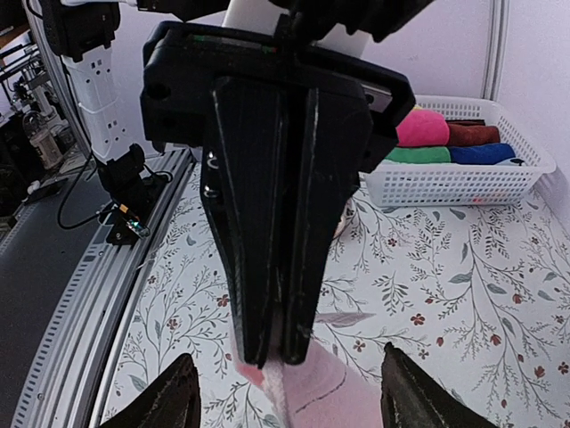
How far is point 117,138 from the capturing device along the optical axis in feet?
1.396

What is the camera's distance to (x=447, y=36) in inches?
19.73

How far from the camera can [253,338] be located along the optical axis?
7.5cm

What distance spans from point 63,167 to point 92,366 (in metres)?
0.754

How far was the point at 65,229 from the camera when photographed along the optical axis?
1.810 ft

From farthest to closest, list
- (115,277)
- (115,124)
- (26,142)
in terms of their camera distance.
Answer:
(26,142)
(115,277)
(115,124)

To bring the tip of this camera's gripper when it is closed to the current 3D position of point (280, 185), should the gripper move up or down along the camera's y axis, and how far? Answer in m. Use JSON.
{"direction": "up", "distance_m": 0.059}

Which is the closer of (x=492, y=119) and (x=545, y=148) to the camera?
(x=545, y=148)

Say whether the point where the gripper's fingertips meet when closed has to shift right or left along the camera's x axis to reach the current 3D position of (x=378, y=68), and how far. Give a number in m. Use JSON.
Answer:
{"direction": "right", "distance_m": 0.034}

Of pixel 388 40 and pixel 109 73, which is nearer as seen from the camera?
pixel 109 73

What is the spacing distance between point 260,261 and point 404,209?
44.1 cm

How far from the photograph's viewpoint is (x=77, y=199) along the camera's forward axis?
63.5 cm

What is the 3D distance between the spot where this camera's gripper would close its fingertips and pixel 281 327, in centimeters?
2.4

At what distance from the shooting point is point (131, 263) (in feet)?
1.496

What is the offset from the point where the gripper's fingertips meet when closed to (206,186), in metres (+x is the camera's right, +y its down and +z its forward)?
(-0.033, -0.062, 0.024)

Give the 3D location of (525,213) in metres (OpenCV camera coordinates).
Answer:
(0.417, 0.003, 0.415)

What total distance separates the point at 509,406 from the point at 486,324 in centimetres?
10.9

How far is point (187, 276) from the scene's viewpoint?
42.5cm

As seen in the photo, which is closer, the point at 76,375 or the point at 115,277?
the point at 76,375

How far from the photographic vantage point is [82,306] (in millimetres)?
396

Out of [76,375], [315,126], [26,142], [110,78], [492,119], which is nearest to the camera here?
[315,126]

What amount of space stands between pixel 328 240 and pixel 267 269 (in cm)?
1.8

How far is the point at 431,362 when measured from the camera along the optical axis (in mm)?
284

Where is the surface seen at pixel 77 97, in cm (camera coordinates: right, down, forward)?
(-30.7, -16.8, 35.2)

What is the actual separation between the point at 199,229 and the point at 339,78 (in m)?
0.442

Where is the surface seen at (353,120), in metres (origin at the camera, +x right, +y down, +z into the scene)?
(0.020, -0.027, 0.086)

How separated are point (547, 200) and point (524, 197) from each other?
50 millimetres
